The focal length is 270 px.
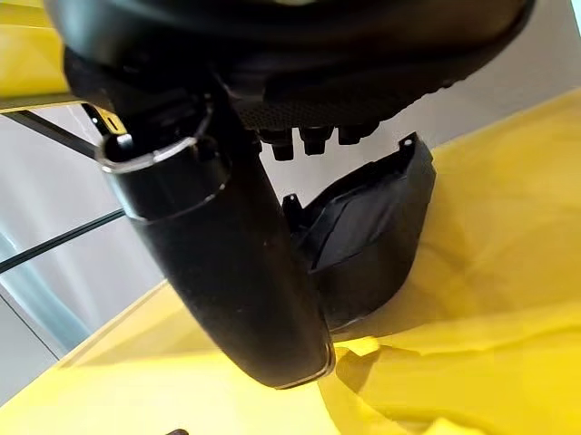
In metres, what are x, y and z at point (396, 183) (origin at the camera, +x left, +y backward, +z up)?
(-0.071, -0.182, 0.029)

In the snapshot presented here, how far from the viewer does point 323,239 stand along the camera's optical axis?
6.39 inches

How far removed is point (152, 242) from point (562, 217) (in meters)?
0.172

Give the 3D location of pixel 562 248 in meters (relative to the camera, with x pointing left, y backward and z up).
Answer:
(-0.114, -0.113, -0.010)

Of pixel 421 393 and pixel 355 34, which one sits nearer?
pixel 355 34

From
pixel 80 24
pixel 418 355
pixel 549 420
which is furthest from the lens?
pixel 418 355

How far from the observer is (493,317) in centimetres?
10.3

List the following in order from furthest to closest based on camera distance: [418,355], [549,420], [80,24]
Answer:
[418,355] > [549,420] > [80,24]

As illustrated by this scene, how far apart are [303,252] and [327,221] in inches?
1.65

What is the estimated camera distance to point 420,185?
0.582ft

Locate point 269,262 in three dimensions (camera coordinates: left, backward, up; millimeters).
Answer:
(5, -67, -9)

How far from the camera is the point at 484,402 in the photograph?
8.1 centimetres

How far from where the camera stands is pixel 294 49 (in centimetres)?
4.9

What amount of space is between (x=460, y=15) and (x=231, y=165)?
49 millimetres

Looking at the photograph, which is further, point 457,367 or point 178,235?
point 457,367

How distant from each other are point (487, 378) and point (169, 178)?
0.361 feet

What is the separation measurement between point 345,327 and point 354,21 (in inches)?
4.60

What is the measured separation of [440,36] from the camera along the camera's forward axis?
0.048 meters

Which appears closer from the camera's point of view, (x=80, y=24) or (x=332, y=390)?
(x=80, y=24)

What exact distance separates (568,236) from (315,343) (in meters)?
0.122

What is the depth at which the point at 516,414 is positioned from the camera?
0.075 m

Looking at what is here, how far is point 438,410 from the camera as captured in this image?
0.285 ft

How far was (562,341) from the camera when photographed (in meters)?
0.084
